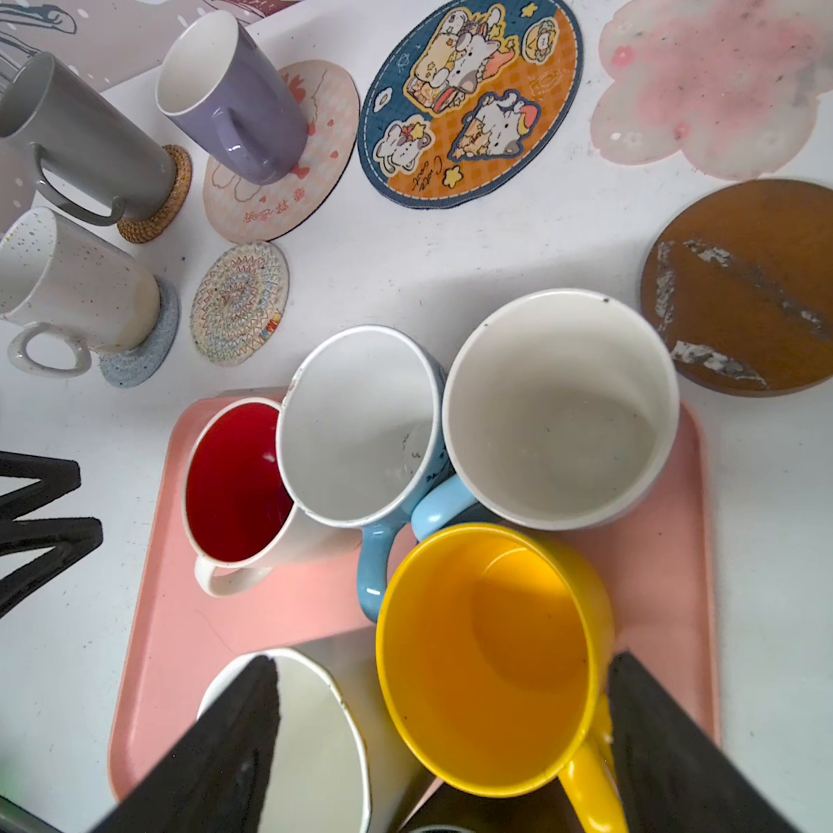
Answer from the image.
How far is it, along the gripper's heading, from the fingertips to the brown disc @ (x=771, y=270) (cm)?
=> 18.0 cm
how far in front of the tool tip is the yellow cup @ (x=498, y=634), along the approach
(Unit: cm)
=> 11.0 cm
From the hand camera, give the brown disc @ (x=771, y=270)'s vertical offset from the gripper centerline. (Unit: cm)
=> up by 4.2 cm
In which lateral direction, left or right, does the yellow cup @ (x=498, y=634) sit relative to the gripper?
=> right
Give the lateral move that would center the gripper on the brown disc @ (x=771, y=270). (Unit: cm)
=> right by 16.5 cm
